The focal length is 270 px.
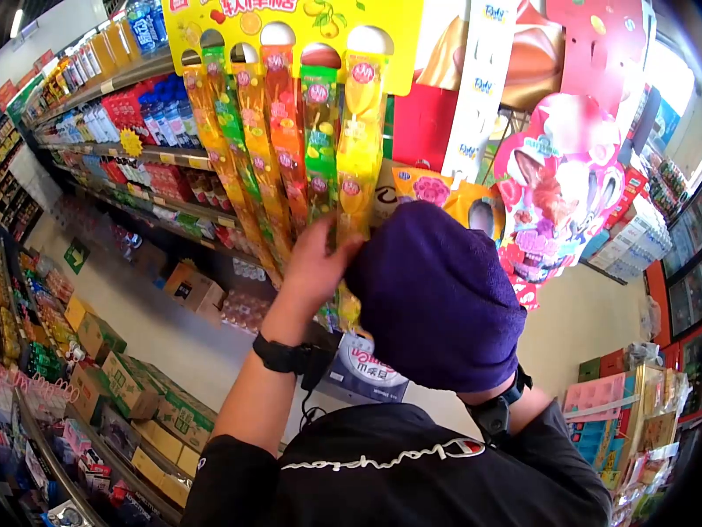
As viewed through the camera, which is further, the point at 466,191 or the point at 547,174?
the point at 466,191

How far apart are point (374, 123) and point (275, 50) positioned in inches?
5.15

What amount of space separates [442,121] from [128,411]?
161.6 cm

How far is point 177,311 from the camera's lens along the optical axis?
1.28 metres

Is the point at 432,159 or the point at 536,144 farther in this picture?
the point at 432,159

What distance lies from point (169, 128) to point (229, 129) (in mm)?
434

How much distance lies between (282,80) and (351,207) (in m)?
0.17

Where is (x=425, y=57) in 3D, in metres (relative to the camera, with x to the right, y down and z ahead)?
(0.072, -0.185, 0.186)

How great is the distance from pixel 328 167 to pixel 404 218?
0.471ft

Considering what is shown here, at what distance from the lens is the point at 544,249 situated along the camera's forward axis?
0.840 ft

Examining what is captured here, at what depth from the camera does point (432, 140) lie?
0.28 m

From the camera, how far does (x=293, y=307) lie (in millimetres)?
305

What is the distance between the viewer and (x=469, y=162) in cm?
25.3

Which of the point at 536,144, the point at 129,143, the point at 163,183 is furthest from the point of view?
the point at 163,183

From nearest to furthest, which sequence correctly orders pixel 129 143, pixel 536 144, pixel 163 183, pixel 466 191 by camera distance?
pixel 536 144, pixel 466 191, pixel 129 143, pixel 163 183

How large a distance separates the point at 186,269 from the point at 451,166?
1.46m

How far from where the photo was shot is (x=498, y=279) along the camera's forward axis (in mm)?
183

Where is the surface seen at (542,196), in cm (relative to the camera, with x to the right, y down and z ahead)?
(19.7, -6.5, 21.7)

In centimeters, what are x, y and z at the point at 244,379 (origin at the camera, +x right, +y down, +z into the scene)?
(-13.0, 14.6, 29.5)

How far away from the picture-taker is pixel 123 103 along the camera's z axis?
1.638 ft

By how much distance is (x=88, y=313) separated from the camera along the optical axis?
117.2 centimetres

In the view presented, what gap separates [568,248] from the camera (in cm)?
25.0
